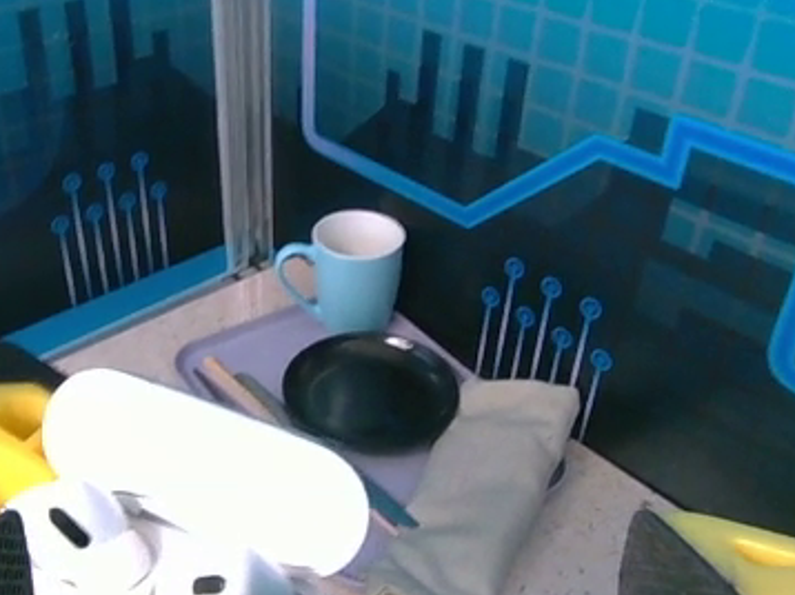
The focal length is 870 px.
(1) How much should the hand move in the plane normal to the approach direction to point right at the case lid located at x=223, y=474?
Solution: Left: 16 mm, down: 26 mm.
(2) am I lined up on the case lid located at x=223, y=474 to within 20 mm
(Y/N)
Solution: N.
